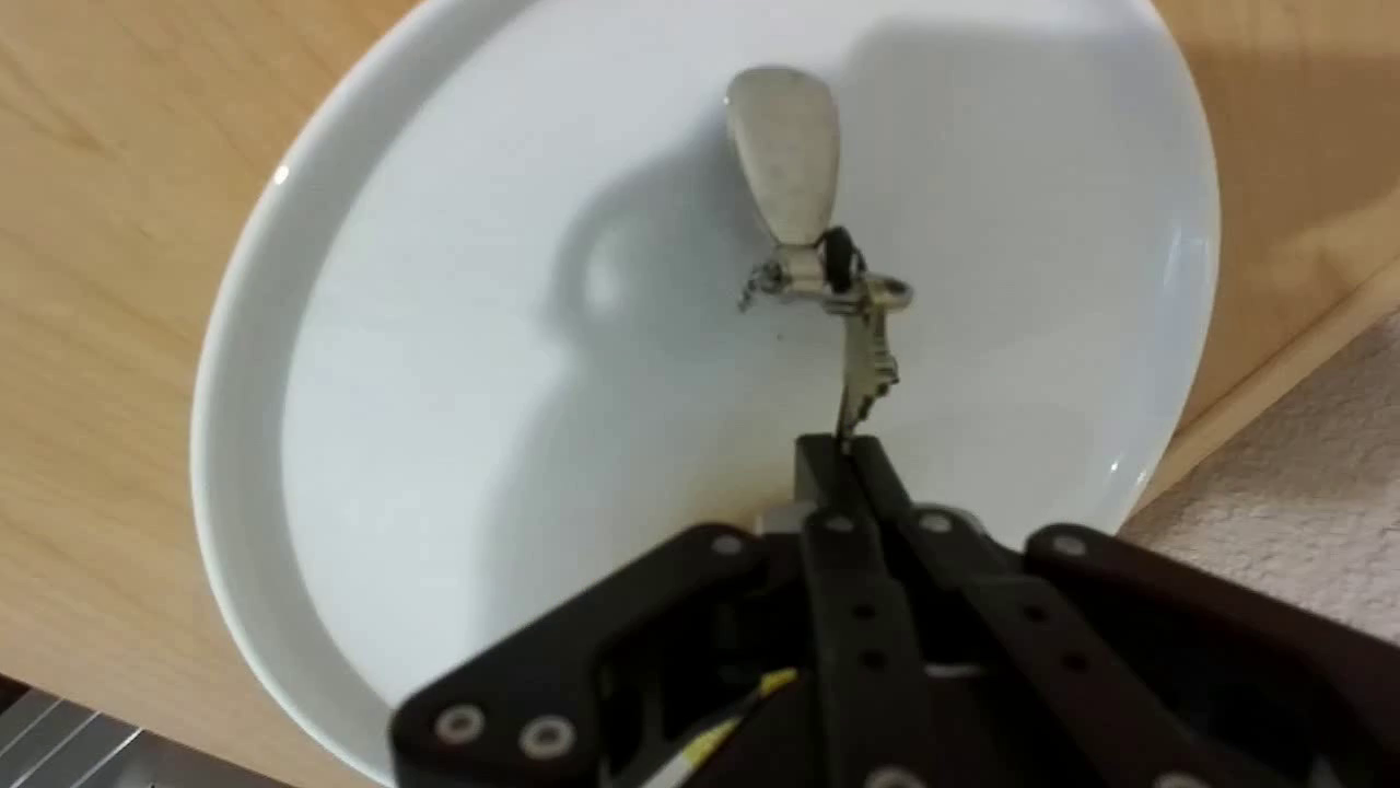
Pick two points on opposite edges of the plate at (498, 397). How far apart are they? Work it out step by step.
True span ≈ 23.6 cm
Opposite edges: (191, 467), (1202, 116)
Span in pixels = √((1202 − 191)² + (467 − 116)²) = 1070 px
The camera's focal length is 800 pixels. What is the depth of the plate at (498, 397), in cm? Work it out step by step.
Distance = focal length × true span ÷ span in pixels = 800 × 23.6 ÷ 1070 = 17.6 cm
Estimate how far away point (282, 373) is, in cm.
15.6
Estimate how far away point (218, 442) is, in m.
0.154
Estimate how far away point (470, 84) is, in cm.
14.7
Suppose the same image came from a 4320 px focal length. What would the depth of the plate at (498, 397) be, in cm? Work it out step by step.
Distance = focal length × true span ÷ span in pixels = 4320 × 23.6 ÷ 1070 = 95.3 cm
